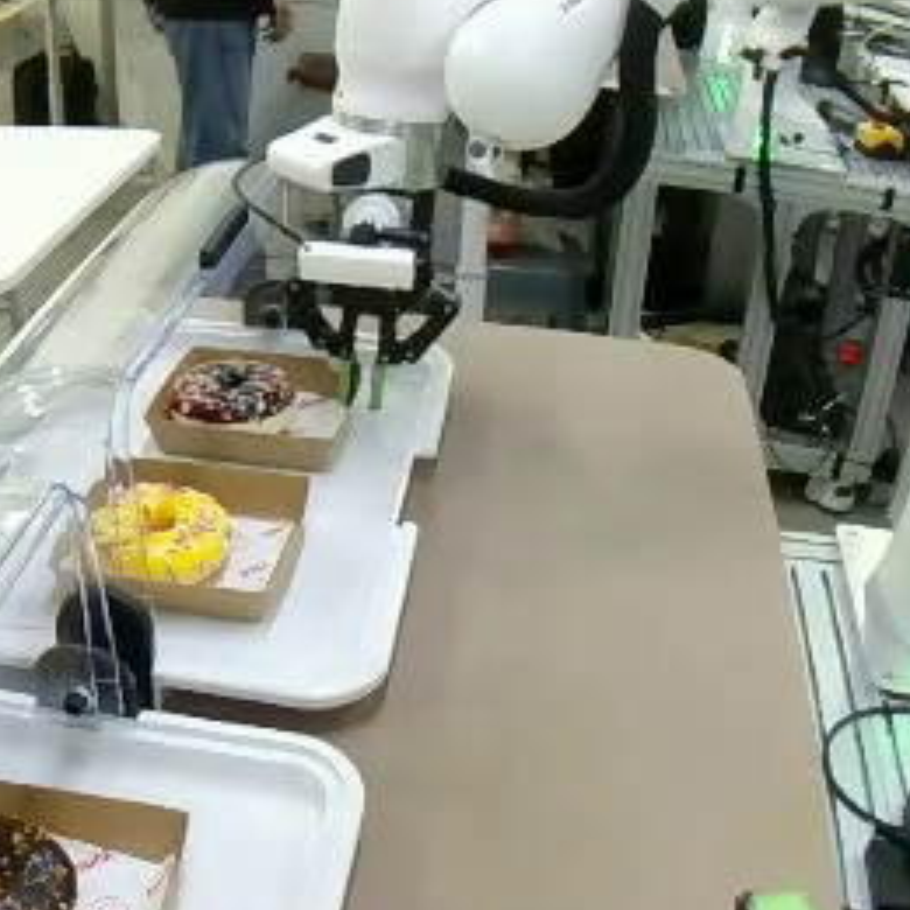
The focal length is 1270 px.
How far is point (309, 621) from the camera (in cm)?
75.8
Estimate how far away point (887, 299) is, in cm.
231.4
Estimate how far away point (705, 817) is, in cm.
64.1
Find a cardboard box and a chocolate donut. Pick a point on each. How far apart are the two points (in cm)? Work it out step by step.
Cardboard box: at (295, 453), depth: about 89.9 cm
Chocolate donut: at (225, 393), depth: about 94.0 cm
Gap in the image plane: about 7.1 cm
Depth gap = 94.0 - 89.9 = 4.1 cm
Distance = sqrt(gap in the image plane^2 + depth gap^2) = sqrt(7.1^2 + 4.1^2) = 8.2 cm
